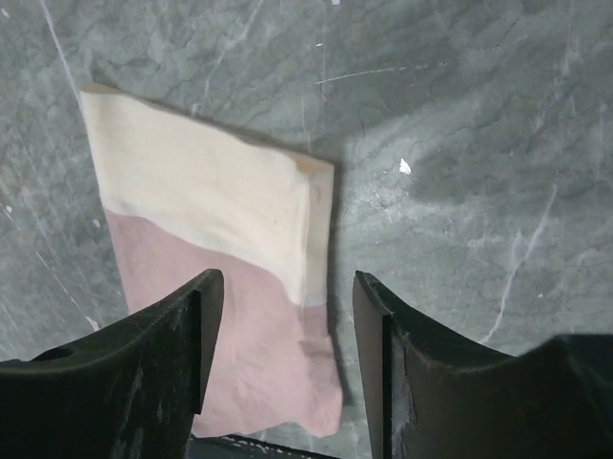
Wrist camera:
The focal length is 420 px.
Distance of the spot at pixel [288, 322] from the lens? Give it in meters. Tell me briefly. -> Approximately 0.237 metres.
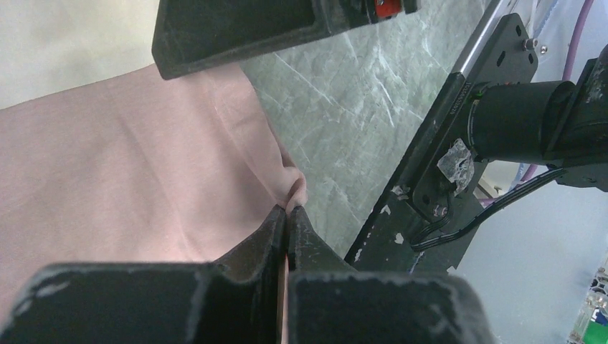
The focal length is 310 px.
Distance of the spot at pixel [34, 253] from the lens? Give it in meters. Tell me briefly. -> Approximately 0.137 metres.
